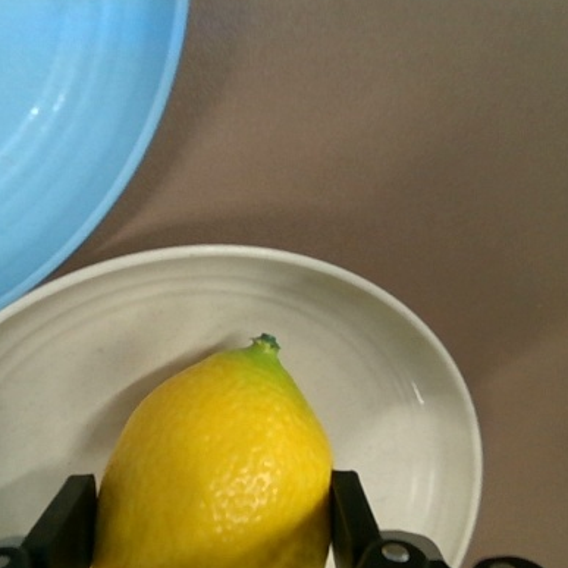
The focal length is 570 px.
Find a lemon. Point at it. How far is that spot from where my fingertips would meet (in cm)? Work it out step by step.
Where the fingertips would meet: at (212, 492), depth ≈ 16.4 cm
Lemon: at (212, 546), depth ≈ 12.7 cm
Forward = object depth − fingertip depth = 12.7 − 16.4 = -3.7 cm
Right of the fingertips ≈ 0.2 cm
Down from the fingertips ≈ -0.1 cm
Straight-line distance = √(forward² + right² + down²) = √((-3.7)² + 0.2² + (-0.1)²) = 3.7 cm
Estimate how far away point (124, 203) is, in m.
0.16
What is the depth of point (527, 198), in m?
0.19
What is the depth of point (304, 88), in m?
0.17
